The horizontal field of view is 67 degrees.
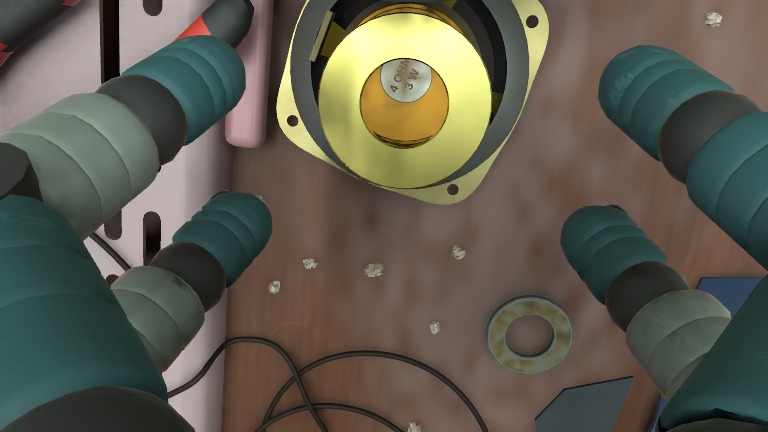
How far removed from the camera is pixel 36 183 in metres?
0.074

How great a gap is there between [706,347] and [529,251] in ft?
0.363

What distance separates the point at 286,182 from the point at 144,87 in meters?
0.115

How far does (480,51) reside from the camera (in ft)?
0.610

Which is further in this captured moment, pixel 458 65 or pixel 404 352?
pixel 404 352

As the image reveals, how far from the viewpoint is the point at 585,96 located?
0.632ft

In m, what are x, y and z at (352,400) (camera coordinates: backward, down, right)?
(-0.230, 0.073, -0.013)

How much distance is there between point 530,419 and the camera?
0.228m

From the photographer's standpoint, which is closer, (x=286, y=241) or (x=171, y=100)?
(x=171, y=100)

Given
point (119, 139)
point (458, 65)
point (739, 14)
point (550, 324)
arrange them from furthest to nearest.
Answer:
point (550, 324)
point (739, 14)
point (458, 65)
point (119, 139)

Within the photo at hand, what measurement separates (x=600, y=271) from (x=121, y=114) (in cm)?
9.3

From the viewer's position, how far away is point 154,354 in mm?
103

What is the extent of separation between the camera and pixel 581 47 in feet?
0.616

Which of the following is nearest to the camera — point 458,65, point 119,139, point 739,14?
point 119,139

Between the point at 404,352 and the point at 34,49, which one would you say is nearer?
the point at 34,49

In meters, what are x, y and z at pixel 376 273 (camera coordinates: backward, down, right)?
(-0.212, 0.021, -0.003)

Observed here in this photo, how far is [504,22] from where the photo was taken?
0.181m

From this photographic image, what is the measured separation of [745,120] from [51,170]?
0.316 feet

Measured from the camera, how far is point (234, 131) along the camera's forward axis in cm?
19.0

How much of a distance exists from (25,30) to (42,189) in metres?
0.123

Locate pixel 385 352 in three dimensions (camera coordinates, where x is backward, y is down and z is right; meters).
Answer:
(-0.222, 0.052, 0.001)

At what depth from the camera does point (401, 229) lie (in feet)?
0.685
